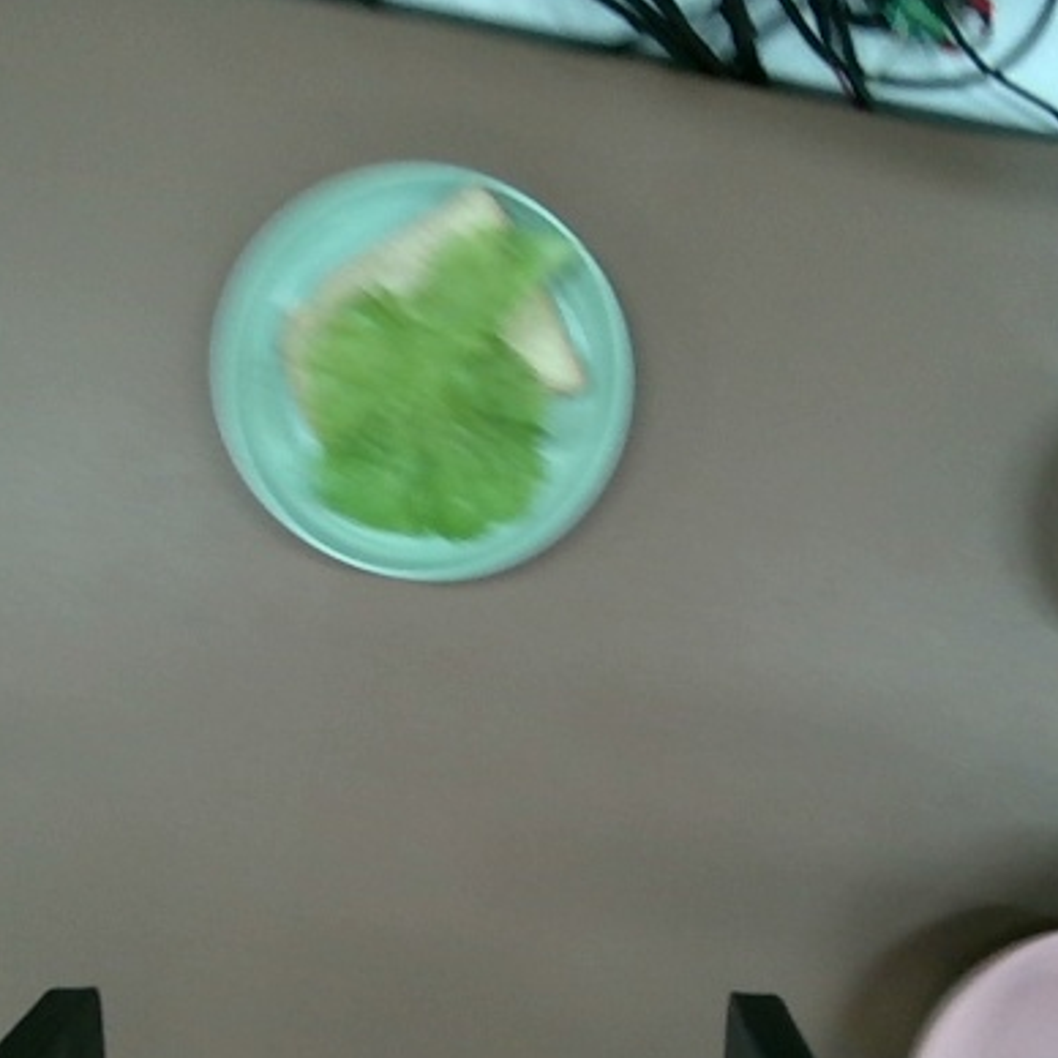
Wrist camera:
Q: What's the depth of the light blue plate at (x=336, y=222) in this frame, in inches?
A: Roughly 20.4 in
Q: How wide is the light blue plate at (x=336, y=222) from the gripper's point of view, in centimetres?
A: Roughly 20.6 cm
